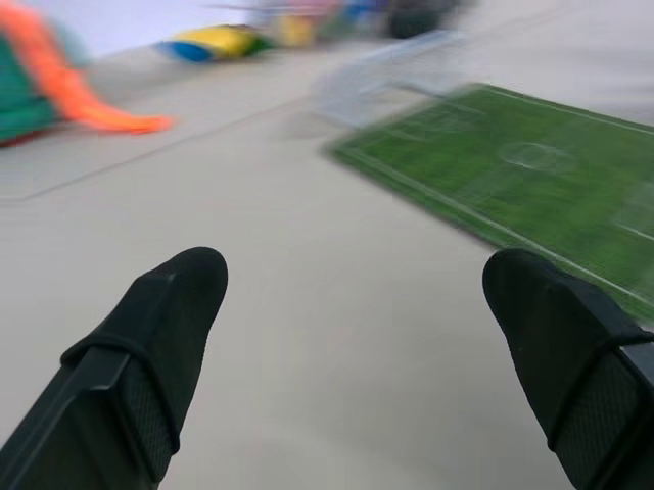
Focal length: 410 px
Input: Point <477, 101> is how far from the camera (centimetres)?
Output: 35.6 cm
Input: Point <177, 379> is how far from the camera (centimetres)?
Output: 7.2 cm
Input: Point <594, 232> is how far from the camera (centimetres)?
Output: 20.4 cm
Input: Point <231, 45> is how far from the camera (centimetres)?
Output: 49.9 cm
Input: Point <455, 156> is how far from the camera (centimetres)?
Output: 28.1 cm
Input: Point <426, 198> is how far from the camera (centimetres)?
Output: 24.5 cm
